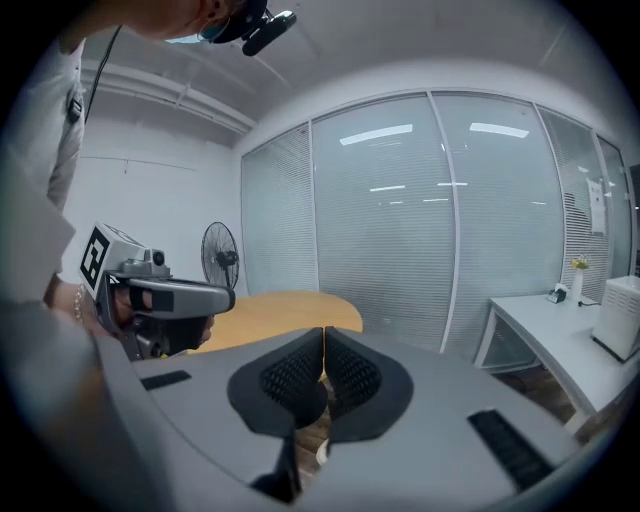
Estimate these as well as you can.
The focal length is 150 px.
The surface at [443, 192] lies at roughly 33.1 in from the camera.
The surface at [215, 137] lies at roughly 60.7 in from the camera.
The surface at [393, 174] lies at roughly 38.7 in from the camera.
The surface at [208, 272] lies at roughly 56.4 in from the camera.
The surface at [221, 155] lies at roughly 65.2 in from the camera.
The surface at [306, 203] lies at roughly 52.5 in from the camera.
